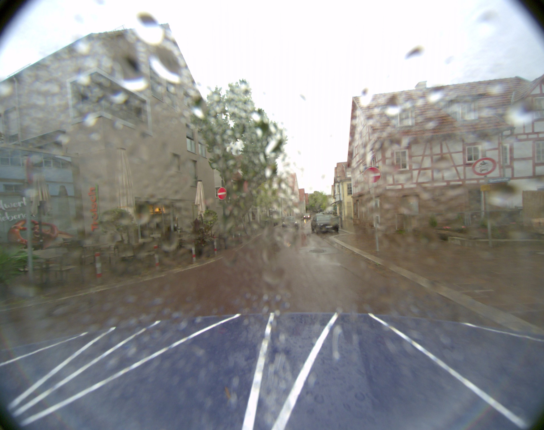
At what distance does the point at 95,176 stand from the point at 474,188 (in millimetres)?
21199

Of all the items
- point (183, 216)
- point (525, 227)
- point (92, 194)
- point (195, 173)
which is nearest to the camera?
point (525, 227)

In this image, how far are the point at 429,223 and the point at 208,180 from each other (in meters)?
17.0

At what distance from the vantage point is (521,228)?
6485mm

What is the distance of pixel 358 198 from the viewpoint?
17740mm

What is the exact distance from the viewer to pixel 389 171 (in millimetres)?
11582

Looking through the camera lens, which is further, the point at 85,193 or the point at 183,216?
the point at 183,216

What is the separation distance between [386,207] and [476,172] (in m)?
5.37

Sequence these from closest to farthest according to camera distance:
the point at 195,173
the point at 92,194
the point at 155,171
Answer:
the point at 92,194
the point at 155,171
the point at 195,173

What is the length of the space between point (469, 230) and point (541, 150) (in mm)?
9304

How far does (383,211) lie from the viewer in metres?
12.1

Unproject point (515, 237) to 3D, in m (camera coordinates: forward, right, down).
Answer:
(6.57, 8.35, 0.71)

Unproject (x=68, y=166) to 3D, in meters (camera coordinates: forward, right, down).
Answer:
(10.35, -11.10, -2.74)

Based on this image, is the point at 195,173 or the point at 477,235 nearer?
the point at 477,235

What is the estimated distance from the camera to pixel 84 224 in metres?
10.7

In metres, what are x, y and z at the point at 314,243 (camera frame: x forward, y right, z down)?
(10.68, 2.29, 1.47)

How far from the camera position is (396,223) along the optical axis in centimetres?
1155

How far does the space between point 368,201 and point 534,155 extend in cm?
952

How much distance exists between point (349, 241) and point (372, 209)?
541 centimetres

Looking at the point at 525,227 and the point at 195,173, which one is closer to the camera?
the point at 525,227

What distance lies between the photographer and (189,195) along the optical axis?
15.8m

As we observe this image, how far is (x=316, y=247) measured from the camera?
9.21 meters

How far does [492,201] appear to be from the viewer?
11.0 meters
